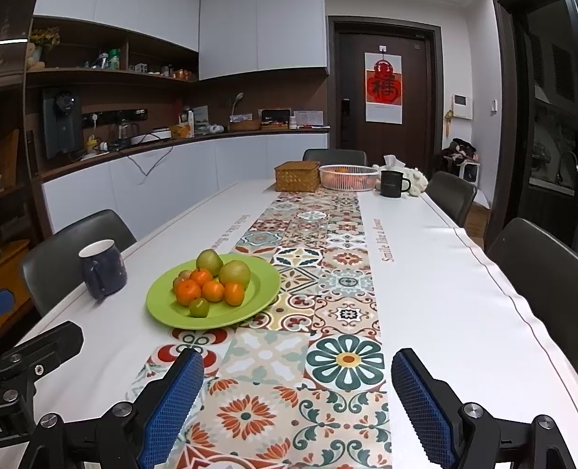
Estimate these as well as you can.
1. Which is closest to the camera between the woven box at pixel (297, 176) and the green plate at pixel (261, 298)?
[A] the woven box
[B] the green plate
[B] the green plate
2. Tell me the distance from the viewpoint to the black mug at pixel (393, 184).
[A] 1.445 m
[B] 1.013 m
[B] 1.013 m
3. The green plate at pixel (261, 298) is how far from the black mug at pixel (393, 184)?
[A] 1.604 m
[B] 1.132 m
[C] 0.799 m
[C] 0.799 m
4. From the camera, how far is the dark blue mug at pixel (103, 269)?
[A] 1.204 m
[B] 2.008 m
[C] 0.433 m
[D] 0.722 m
[C] 0.433 m
5. Estimate the true distance between the woven box at pixel (297, 176) and the small green fruit at pixel (199, 307).
[A] 1.172 m
[B] 0.809 m
[C] 0.559 m
[B] 0.809 m
6. camera to the small green fruit at pixel (199, 307) distance pls
[A] 0.377 m
[B] 0.237 m
[A] 0.377 m
7. Between the dark blue mug at pixel (103, 269) and point (168, 186), what's the distance?
[A] 0.720 m
[B] 0.406 m
[C] 2.263 m
[D] 1.276 m
[D] 1.276 m
8. Please report the distance between the lens and point (164, 238).
[A] 1.556 m
[B] 0.331 m
[C] 0.717 m
[C] 0.717 m
